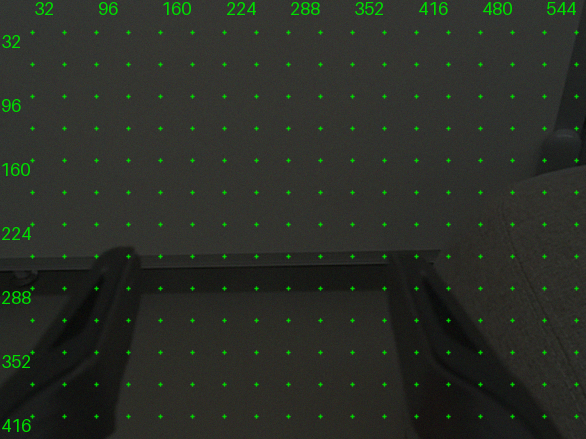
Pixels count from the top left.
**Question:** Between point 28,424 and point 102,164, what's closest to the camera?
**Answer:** Point 28,424

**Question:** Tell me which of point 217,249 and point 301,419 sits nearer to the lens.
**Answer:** Point 301,419

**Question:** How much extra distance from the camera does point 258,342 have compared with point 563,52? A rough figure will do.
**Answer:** 112 millimeters

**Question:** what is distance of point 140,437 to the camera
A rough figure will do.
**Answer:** 633 millimeters

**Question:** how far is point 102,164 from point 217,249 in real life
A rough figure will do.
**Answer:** 173 millimeters

